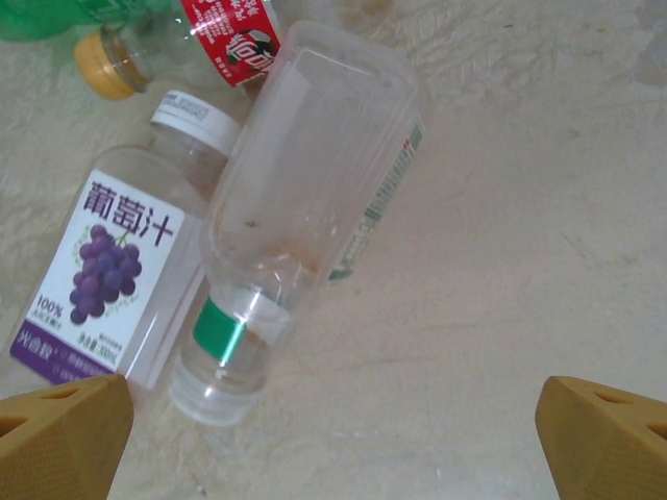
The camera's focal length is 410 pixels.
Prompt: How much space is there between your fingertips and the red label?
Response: about 6.0 inches

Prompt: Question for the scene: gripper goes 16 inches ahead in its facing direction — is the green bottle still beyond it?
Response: no

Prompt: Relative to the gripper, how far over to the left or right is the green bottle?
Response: left: 6.6 inches

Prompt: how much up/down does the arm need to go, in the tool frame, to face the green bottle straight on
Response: up: 3.3 inches

